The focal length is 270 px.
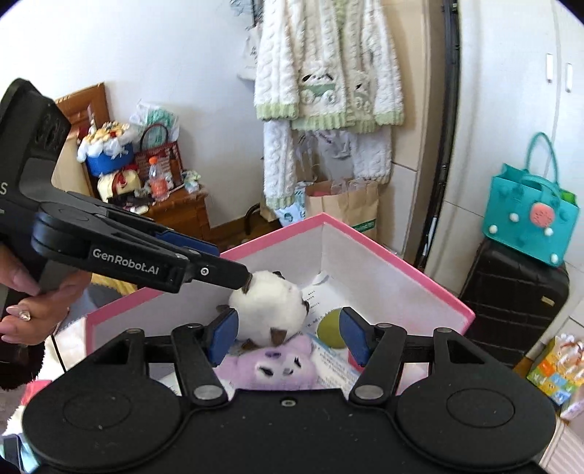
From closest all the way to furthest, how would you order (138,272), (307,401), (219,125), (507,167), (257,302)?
(307,401), (138,272), (257,302), (507,167), (219,125)

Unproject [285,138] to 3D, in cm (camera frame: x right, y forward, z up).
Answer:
(-0.8, 85.7, 38.6)

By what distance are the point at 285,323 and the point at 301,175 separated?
1.25 meters

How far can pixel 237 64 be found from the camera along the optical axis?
111.1 cm

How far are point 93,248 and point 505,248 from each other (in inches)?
35.22

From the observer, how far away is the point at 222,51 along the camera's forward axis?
3.383 feet

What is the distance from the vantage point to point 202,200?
3.390 feet

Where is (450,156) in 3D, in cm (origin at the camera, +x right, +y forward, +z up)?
(58.4, 80.4, 34.8)

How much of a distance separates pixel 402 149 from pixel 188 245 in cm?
109.9

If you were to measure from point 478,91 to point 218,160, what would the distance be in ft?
4.07

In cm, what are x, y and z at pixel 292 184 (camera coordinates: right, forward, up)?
(1.9, 96.7, 25.1)

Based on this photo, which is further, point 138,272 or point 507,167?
point 507,167

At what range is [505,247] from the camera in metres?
0.62

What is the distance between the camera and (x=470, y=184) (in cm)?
77.7

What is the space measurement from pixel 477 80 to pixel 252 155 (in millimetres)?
1179

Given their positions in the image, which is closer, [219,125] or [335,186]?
[335,186]

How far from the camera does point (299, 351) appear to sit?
0.25 metres

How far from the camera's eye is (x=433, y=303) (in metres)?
0.22

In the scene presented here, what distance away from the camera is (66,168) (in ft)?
2.65

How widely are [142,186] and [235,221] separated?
0.67 meters

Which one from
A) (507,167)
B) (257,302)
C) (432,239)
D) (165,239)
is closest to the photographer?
(165,239)

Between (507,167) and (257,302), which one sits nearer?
(257,302)

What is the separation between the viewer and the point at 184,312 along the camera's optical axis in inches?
10.48
